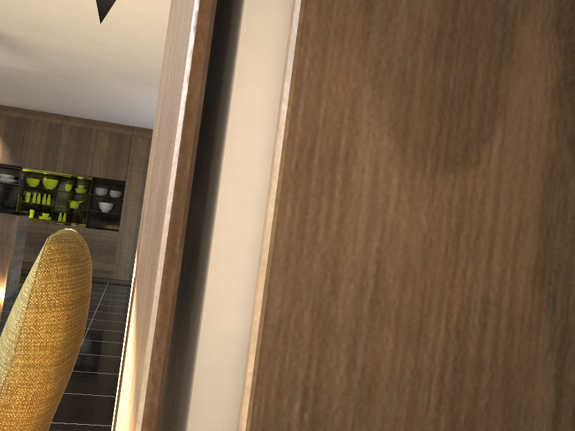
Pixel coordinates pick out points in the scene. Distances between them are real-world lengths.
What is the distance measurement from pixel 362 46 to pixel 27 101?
985 centimetres

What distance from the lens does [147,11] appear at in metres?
4.55

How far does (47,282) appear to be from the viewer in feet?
4.72

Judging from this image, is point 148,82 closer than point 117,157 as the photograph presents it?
Yes

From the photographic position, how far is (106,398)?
3.86m

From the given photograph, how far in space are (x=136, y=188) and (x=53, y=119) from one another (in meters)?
1.78

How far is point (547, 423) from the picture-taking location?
1.40 ft

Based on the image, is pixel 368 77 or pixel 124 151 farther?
pixel 124 151

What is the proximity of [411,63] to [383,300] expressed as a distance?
0.51 ft

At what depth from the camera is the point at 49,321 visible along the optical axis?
1436 mm

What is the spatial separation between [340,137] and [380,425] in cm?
19

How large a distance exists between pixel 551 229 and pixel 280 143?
0.20 meters

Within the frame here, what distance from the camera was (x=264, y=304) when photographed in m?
0.38

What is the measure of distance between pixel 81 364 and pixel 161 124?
4118mm

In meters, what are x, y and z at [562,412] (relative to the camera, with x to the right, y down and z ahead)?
(0.19, 0.14, 0.43)

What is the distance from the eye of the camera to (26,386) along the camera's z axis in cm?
140

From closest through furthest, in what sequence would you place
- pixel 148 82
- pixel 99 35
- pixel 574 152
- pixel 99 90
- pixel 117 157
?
pixel 574 152 → pixel 99 35 → pixel 148 82 → pixel 99 90 → pixel 117 157

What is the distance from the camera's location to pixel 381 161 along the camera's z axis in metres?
0.40

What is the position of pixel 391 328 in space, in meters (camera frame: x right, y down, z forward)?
(0.07, 0.07, 0.40)

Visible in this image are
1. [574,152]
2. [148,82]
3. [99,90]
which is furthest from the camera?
[99,90]

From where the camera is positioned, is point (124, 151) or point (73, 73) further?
point (124, 151)

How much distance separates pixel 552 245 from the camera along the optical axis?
0.43 m

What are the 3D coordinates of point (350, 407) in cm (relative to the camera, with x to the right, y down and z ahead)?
(4, 12, 39)
